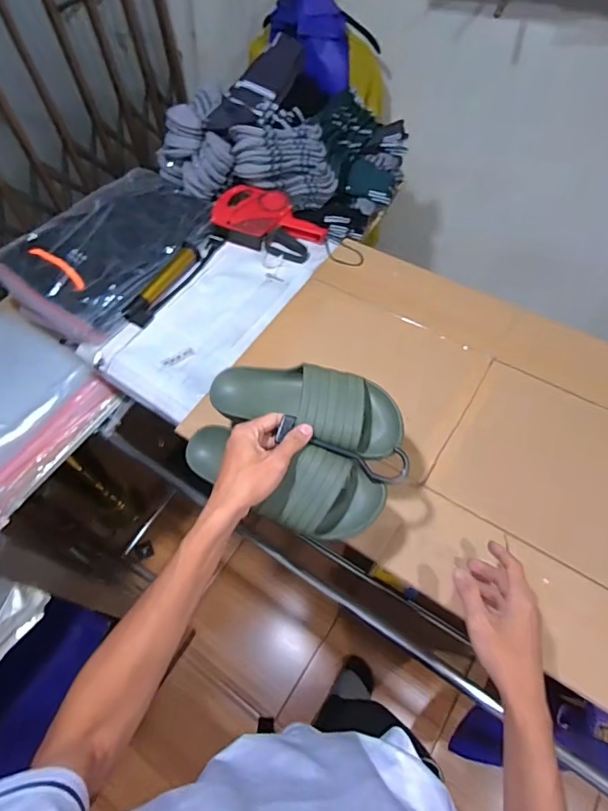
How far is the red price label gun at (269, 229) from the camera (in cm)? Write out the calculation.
Endpoints: (213, 204), (326, 240)
Actual span ≈ 23.5 cm
Span in pixels = √((326 - 213)² + (240 - 204)²) = 119 px
Focal length ≈ 480 px
Depth = focal length · actual span / span in pixels = 480 · 23.5 / 119 = 94.8 cm
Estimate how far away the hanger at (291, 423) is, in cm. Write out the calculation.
Endpoints: (275, 431), (408, 471)
Actual span ≈ 16.6 cm
Span in pixels = √((408 - 275)² + (471 - 431)²) = 139 px
Depth = focal length · actual span / span in pixels = 480 · 16.6 / 139 = 57.3 cm
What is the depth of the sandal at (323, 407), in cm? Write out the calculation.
Endpoints: (213, 379), (403, 437)
Actual span ≈ 25.2 cm
Span in pixels = √((403 - 213)² + (437 - 379)²) = 199 px
Depth = focal length · actual span / span in pixels = 480 · 25.2 / 199 = 60.8 cm
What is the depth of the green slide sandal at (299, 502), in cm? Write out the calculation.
Endpoints: (189, 439), (379, 516)
Actual span ≈ 25.0 cm
Span in pixels = √((379 - 189)² + (516 - 439)²) = 205 px
Depth = focal length · actual span / span in pixels = 480 · 25.0 / 205 = 58.5 cm
